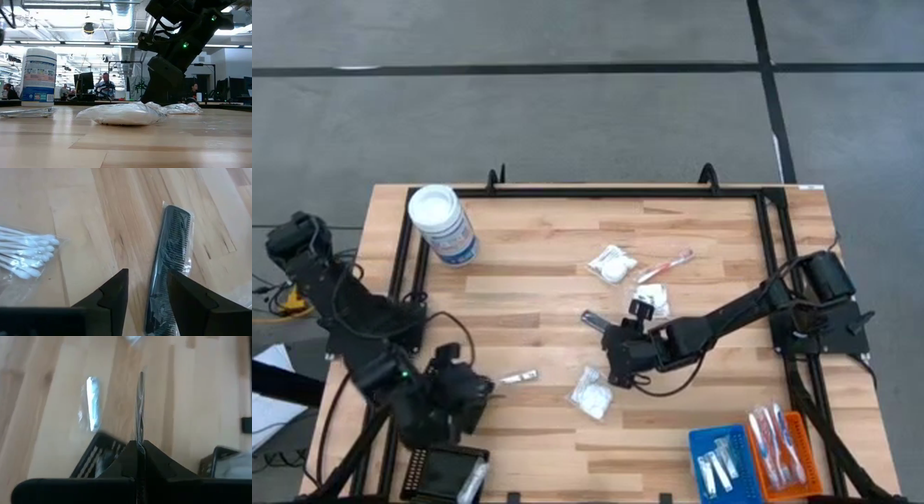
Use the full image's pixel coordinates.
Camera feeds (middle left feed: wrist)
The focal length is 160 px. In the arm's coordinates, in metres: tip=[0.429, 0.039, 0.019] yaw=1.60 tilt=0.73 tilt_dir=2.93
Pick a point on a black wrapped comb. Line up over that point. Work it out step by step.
Black wrapped comb: at (170, 252)
Going straight down, the gripper lands at: (137, 281)
Error right in the image ≈ 0.033 m
Error up in the image ≈ 0.028 m
Image right, in the arm's axes = (cos(yaw), sin(yaw)) = (cos(1.60), sin(1.60)) = (-0.029, 1.000)
Image up, in the arm's axes = (-sin(yaw), cos(yaw)) = (-1.000, -0.029)
Move = error right × image right + error up × image up = 0.033 × (-0.029, 1.000) + 0.028 × (-1.000, -0.029) = (-0.029, 0.032) m
New position = tip + move = (0.429, 0.039) + (-0.029, 0.032) = (0.400, 0.071) m
Length of the move = √((-0.029)² + 0.032²) = 0.043 m
Lined up before the move (within 0.02 m)? 0.043 ≥ 0.02, so no
